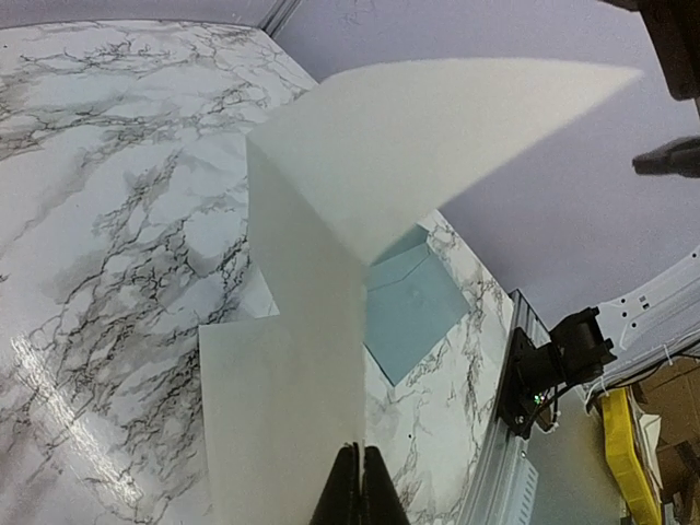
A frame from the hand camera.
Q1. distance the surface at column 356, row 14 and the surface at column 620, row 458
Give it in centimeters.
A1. about 97.8 centimeters

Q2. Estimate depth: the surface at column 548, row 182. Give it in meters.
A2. about 0.558 meters

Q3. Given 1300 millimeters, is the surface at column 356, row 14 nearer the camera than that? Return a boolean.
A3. true

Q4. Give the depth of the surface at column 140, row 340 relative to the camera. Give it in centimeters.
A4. about 20.8 centimeters

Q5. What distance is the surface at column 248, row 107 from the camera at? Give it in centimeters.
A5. about 42.1 centimeters

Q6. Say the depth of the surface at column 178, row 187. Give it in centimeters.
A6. about 29.1 centimeters

